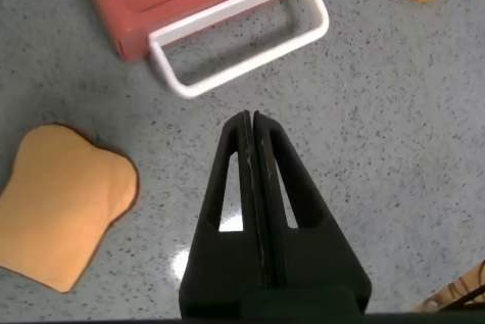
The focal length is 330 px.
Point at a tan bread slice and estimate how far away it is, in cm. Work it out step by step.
Location: (70, 190)
Edge pixels: (25, 275), (90, 145)
Apparent size = sqrt((90 - 25)^2 + (275 - 145)^2) = 145 px
True size ≈ 10.8 cm
Depth = focal length * true size / apparent size = 330 * 10.8 / 145 = 24.6 cm
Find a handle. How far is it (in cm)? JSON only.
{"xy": [225, 10], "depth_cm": 25.3}
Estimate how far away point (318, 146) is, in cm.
32.3
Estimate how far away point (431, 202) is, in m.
0.351
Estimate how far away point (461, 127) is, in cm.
36.3
